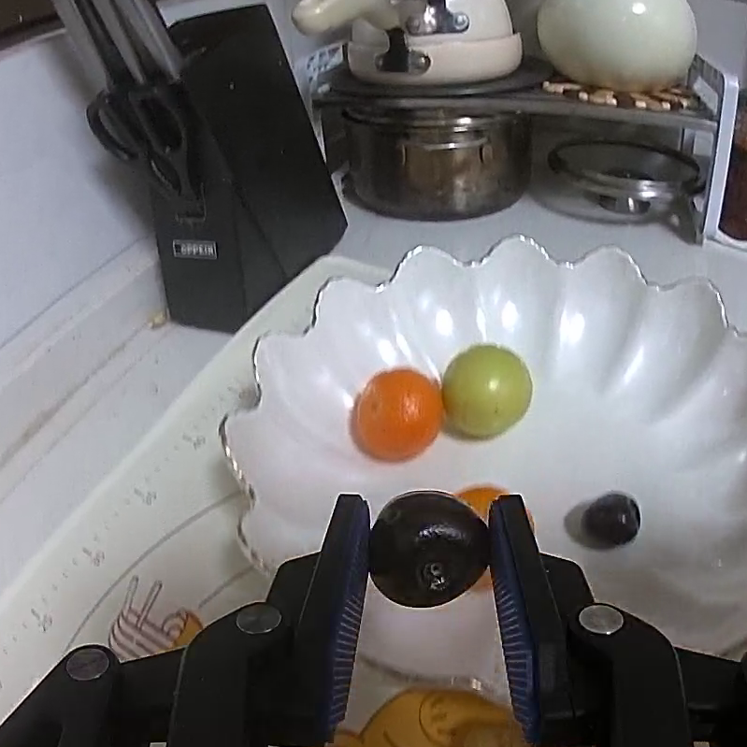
Would the test x > width / 2 evaluate to true for the green fruit at (489, 386)?
Answer: yes
Would the green fruit at (489, 386) be in the half of this photo touching the neighbouring image if the neighbour went on the right?
Answer: yes
Suppose you skip the blueberry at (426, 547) except when it is nearer the camera than the green fruit at (489, 386). Do you skip the blueberry?
Answer: no
Always grabbing the leftmost remaining item in view, which of the black knife block at (271, 213) or the blueberry gets picked second?
Answer: the blueberry
If the black knife block at (271, 213) and the blueberry traded places, would the black knife block at (271, 213) then be on the right or left of the blueberry in the photo?
Answer: right
To touch the blueberry, would the camera have to travel farther than the green fruit at (489, 386) is from it?
Answer: no
